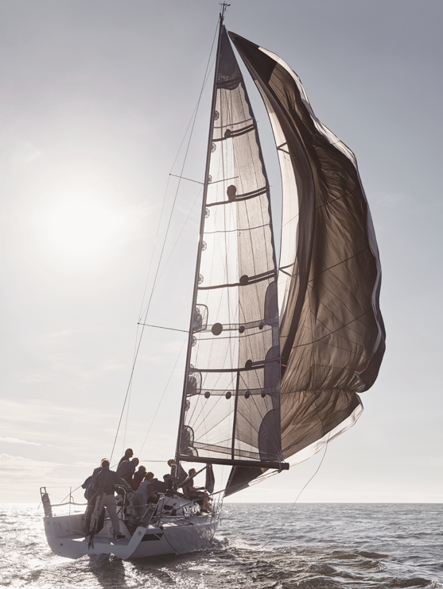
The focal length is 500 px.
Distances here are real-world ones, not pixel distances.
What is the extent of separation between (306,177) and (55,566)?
34.0ft

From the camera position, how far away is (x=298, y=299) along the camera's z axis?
42.6 feet

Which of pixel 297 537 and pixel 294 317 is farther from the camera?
pixel 297 537

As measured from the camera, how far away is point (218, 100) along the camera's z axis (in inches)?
537

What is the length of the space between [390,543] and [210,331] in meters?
9.57

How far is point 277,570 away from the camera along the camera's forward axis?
9421 mm

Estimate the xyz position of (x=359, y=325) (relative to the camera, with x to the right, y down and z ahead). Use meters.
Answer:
(3.24, 0.72, 11.83)

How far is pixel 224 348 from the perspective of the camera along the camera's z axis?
462 inches

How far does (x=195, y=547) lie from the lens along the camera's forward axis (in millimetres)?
10175

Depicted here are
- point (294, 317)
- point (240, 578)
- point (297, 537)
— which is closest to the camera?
point (240, 578)

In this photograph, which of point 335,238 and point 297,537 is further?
point 297,537

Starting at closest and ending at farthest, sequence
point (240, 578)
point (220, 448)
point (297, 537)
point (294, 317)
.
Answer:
point (240, 578) < point (220, 448) < point (294, 317) < point (297, 537)

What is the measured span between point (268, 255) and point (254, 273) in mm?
553

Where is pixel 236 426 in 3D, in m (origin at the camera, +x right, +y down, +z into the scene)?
(0.33, 2.90, 11.07)

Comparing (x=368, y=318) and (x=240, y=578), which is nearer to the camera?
(x=240, y=578)

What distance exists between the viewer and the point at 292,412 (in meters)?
12.4

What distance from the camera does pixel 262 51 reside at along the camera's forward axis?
13175 mm

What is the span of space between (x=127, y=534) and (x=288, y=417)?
4891 mm

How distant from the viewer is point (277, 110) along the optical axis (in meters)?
13.5

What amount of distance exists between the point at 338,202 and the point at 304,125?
85.7 inches

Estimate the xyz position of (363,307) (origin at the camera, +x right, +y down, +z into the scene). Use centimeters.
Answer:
(333, 31, 1188)

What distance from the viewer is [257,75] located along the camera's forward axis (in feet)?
44.8

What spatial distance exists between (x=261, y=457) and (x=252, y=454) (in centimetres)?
20
